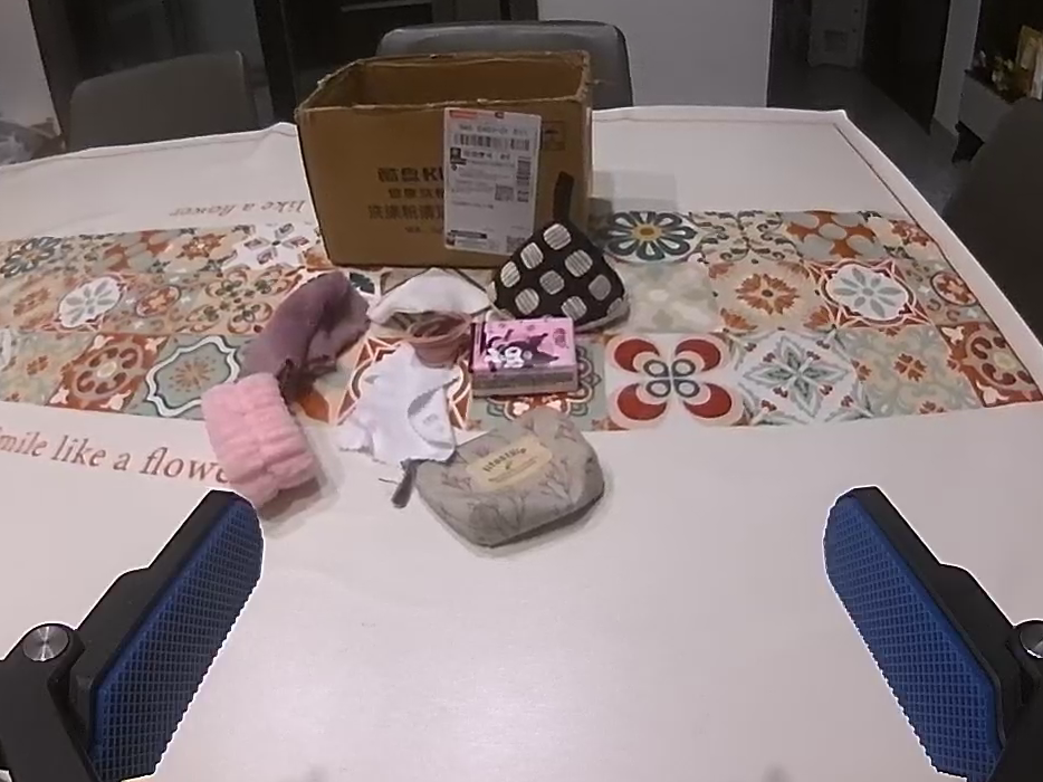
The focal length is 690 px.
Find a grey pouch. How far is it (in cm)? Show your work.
Location: (515, 489)
Edge pixels: (442, 521), (590, 444)
Apparent span = √((590 − 442)² + (521 − 444)²) = 167 px
Real span ≈ 9.4 cm
Distance = focal length × real span ÷ apparent span = 690 × 9.4 ÷ 167 = 38.8 cm
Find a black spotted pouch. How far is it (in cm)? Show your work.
Location: (560, 283)
Edge pixels: (495, 292), (594, 244)
Apparent span = √((594 − 495)² + (292 − 244)²) = 110 px
Real span ≈ 8.2 cm
Distance = focal length × real span ÷ apparent span = 690 × 8.2 ÷ 110 = 51.4 cm
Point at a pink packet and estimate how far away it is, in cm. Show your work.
Location: (526, 355)
Edge pixels: (466, 358), (576, 356)
Apparent span = √((576 − 466)² + (358 − 356)²) = 110 px
Real span ≈ 7.2 cm
Distance = focal length × real span ÷ apparent span = 690 × 7.2 ÷ 110 = 45.2 cm
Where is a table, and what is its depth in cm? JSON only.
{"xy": [643, 696], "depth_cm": 28.1}
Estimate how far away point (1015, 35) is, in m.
2.125
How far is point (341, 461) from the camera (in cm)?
41.2
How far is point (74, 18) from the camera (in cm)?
169.5
